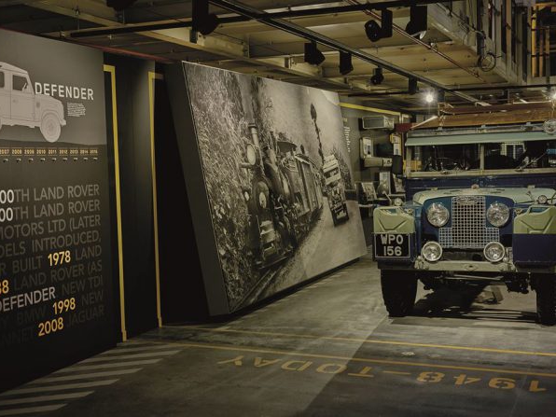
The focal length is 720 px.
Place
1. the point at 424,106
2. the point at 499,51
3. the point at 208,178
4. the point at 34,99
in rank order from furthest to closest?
the point at 424,106
the point at 499,51
the point at 208,178
the point at 34,99

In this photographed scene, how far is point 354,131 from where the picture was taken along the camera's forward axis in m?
15.5

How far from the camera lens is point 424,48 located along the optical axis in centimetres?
1199

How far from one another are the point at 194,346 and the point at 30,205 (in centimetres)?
232

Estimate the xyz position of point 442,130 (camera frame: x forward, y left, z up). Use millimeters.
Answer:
(9727, -2207, 1050)

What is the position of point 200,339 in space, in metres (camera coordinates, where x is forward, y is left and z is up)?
(7.97, 0.86, -1.44)

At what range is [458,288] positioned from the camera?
35.1 ft

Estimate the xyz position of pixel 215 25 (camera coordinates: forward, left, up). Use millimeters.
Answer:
(7332, 638, 1851)

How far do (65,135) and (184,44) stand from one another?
445cm

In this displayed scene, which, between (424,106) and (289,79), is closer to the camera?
(289,79)

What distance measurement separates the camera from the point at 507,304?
9522 millimetres

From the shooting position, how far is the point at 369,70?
14.8 meters

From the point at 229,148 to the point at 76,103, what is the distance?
8.79ft

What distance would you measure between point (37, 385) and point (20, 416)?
79cm

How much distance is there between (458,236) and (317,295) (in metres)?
2.78

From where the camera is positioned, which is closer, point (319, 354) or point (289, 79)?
point (319, 354)

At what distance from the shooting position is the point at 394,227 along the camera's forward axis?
27.5 ft

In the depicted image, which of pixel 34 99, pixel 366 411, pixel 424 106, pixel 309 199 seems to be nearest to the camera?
pixel 366 411

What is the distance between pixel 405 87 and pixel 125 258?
460 inches

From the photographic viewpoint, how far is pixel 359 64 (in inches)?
554

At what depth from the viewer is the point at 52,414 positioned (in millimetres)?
5671

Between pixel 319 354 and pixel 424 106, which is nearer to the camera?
pixel 319 354

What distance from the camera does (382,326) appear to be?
8.43 meters
